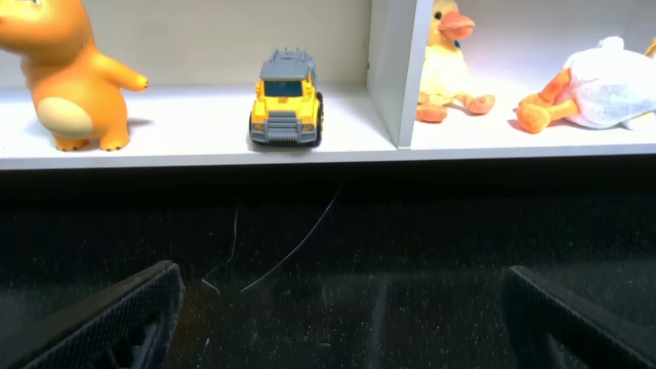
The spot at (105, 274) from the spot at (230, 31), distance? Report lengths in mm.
315 mm
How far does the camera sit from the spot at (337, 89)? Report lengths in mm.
440 mm
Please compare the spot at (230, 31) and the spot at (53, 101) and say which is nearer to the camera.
The spot at (53, 101)
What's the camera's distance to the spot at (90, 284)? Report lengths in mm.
289 mm
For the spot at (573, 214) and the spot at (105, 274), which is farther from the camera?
The spot at (573, 214)
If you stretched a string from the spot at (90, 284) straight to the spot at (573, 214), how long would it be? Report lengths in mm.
508 mm
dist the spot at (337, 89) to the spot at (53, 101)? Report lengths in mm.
301 mm
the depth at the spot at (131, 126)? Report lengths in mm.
341 mm
